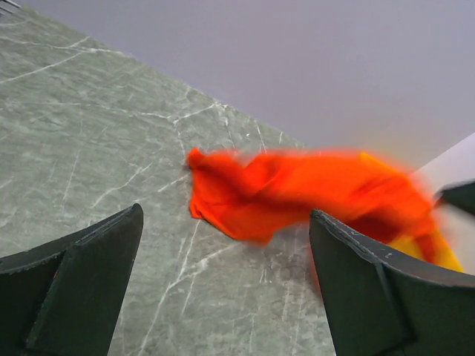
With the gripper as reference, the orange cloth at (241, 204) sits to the right.
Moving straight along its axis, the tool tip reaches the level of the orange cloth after 7.5 inches.
